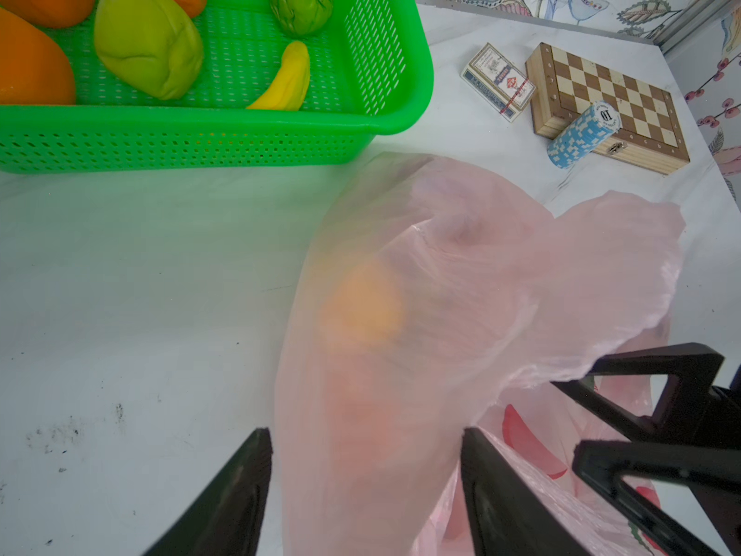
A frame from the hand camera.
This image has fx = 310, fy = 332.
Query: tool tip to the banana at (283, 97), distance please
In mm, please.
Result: approx 280 mm
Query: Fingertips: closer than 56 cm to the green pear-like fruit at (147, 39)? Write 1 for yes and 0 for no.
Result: 1
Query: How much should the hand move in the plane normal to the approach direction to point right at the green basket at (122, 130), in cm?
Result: Shift 13.9 cm to the left and 7.5 cm up.
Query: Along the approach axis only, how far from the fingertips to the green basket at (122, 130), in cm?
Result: Close to 13.6 cm.
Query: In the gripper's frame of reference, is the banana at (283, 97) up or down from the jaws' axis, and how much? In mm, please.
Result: The gripper's vertical error to the banana at (283, 97), expressed in its own frame, is 92 mm up.
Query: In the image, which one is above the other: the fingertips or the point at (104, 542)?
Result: In the image, the fingertips are above the point at (104, 542).
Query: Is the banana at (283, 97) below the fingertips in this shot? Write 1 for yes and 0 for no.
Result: 0.
